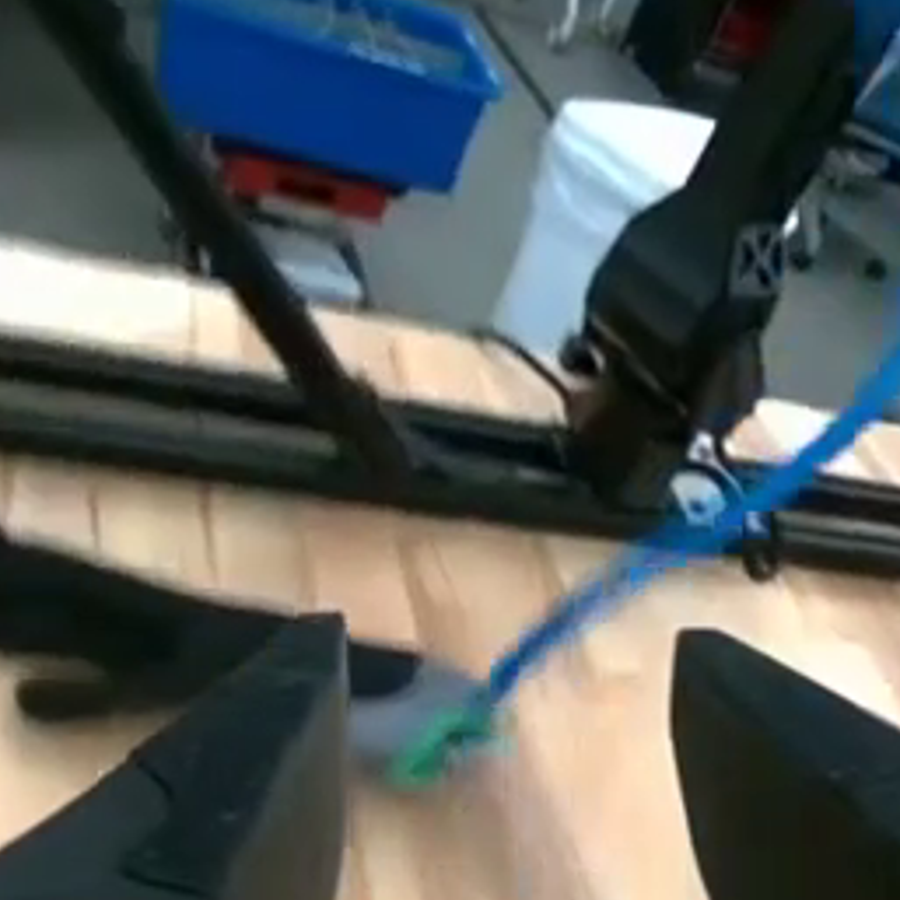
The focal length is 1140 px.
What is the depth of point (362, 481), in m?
0.546
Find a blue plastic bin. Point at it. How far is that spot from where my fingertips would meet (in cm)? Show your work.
Where the fingertips would meet: pixel (521, 667), depth ≈ 10.9 cm
Blue plastic bin: pixel (323, 68), depth ≈ 179.9 cm
Ahead = object depth − fingertip depth = 179.9 − 10.9 = 169.0 cm
Right of the fingertips ≈ -14.9 cm
Down from the fingertips ≈ -66.4 cm
Distance = √(ahead² + right² + down²) = √(169.0² + (-14.9)² + (-66.4)²) = 182.2 cm
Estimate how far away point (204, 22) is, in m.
1.739
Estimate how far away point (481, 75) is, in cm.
191.7
